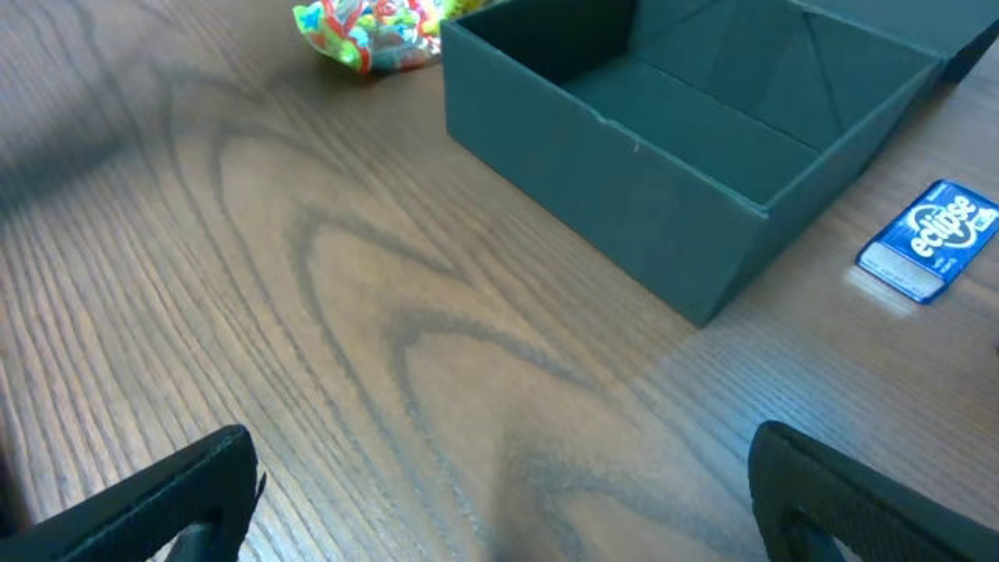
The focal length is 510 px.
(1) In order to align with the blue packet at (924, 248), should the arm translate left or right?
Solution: right
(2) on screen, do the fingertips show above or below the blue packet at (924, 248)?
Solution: below
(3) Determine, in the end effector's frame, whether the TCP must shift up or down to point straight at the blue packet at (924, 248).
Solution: down
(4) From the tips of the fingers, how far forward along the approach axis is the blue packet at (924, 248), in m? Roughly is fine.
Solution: ~0.17 m
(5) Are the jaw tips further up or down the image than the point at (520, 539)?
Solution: up
